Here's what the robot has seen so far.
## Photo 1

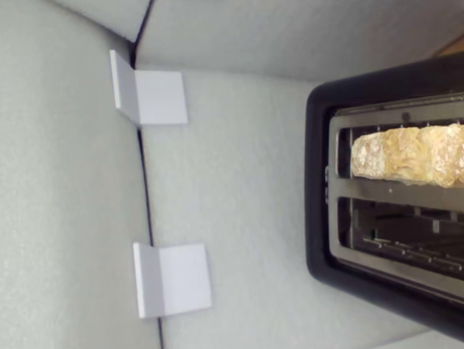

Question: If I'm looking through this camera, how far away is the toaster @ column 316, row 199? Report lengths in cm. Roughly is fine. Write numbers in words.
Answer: fifty-four centimetres

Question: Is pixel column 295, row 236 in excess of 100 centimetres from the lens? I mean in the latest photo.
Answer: no

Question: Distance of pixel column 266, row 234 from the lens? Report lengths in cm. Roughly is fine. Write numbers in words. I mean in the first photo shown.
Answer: sixty centimetres

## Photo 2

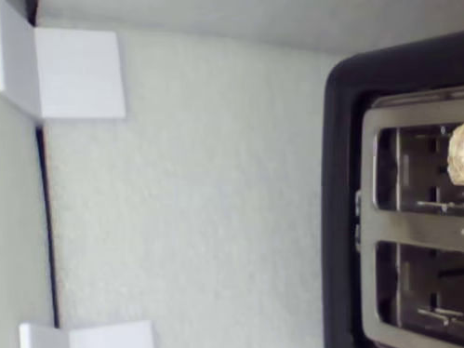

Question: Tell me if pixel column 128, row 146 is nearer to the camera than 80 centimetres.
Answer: yes

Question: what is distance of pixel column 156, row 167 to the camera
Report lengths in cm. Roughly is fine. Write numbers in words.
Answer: fifty-six centimetres

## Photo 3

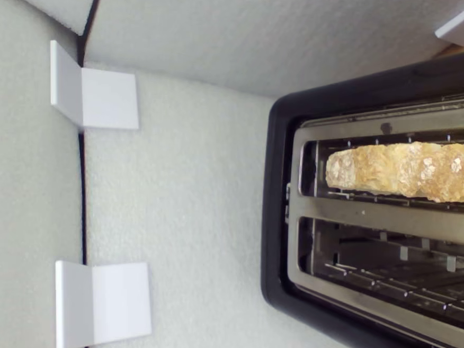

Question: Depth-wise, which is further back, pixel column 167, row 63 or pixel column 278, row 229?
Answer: pixel column 167, row 63

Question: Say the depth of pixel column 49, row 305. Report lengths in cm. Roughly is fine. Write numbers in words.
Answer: thirty-five centimetres

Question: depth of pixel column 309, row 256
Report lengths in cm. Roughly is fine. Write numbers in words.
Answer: forty centimetres

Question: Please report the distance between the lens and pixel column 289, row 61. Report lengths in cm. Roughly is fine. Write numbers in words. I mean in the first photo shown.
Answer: sixty-one centimetres

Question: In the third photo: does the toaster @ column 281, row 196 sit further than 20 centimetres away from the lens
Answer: yes

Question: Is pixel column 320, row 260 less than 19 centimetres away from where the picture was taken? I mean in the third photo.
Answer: no

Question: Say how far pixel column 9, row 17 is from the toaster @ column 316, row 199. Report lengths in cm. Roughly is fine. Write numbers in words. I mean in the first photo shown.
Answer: thirty-six centimetres

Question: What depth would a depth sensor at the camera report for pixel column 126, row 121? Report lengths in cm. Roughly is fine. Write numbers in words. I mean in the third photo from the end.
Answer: fifty-five centimetres

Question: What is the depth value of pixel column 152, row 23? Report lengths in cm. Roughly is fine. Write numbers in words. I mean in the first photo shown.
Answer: fifty-two centimetres

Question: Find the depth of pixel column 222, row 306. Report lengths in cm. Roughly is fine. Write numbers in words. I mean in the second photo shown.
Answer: fifty-five centimetres

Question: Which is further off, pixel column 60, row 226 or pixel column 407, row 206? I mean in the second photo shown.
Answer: pixel column 60, row 226

